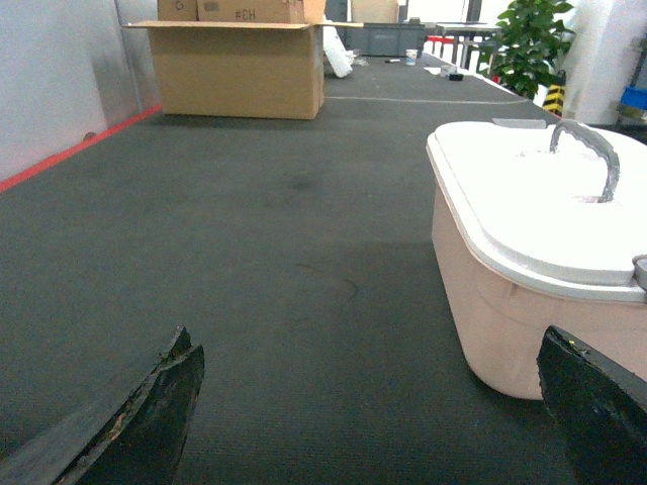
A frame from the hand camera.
For this image, determine the depth of the surface at <136, 441>.
[A] 1.0 inches
[B] 1.7 inches
[C] 2.9 inches
[D] 4.7 inches
=> C
I'd like the distance from the camera to the surface at <112, 276>.
[A] 19.6 inches
[B] 10.9 inches
=> A
Give the depth of the surface at <161, 214> relative to the camera.
[A] 12.8 inches
[B] 25.4 inches
[C] 6.5 inches
=> B
Which object, the surface at <360, 323> or the surface at <316, 24>, has more distance to the camera?
[A] the surface at <360, 323>
[B] the surface at <316, 24>
=> B
Is it more than 9 inches from the camera to the surface at <449, 443>?
[A] No
[B] Yes
=> B
